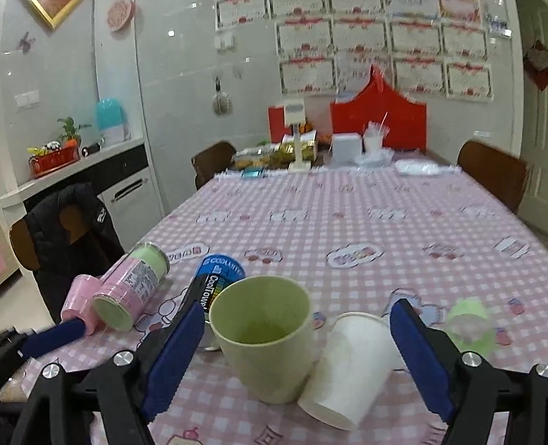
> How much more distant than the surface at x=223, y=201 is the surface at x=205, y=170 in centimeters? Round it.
26 centimetres
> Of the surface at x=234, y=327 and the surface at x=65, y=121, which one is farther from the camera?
The surface at x=65, y=121
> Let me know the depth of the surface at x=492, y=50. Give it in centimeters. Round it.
91 centimetres
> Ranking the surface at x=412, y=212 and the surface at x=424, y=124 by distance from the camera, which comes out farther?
The surface at x=424, y=124
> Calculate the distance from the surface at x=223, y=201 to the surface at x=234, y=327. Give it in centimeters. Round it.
53 centimetres
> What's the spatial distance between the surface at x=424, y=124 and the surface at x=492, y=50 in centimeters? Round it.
67 centimetres
